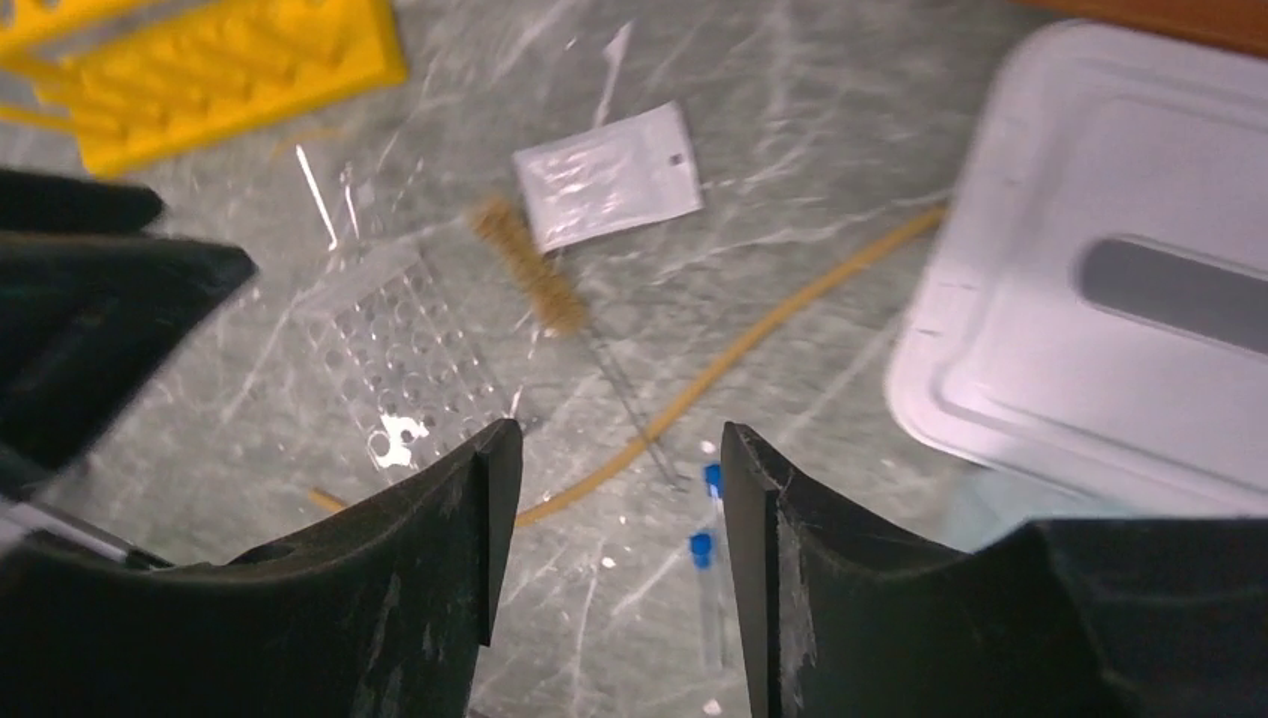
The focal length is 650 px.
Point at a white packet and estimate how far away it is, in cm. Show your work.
Pixel: (609, 180)
Endpoints: (526, 201), (691, 154)
Apparent size = sqrt((691 - 526)**2 + (201 - 154)**2) = 172 px
Real size ~ 9.6 cm
Distance from the camera = focal length * real size / apparent size = 650 * 9.6 / 172 = 36.3 cm
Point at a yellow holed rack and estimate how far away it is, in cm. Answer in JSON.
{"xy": [226, 68], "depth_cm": 39.0}
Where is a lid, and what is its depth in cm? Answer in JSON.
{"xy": [1080, 365], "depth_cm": 31.1}
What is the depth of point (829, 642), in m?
0.063
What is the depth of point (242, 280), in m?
0.203
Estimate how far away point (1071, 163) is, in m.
0.303
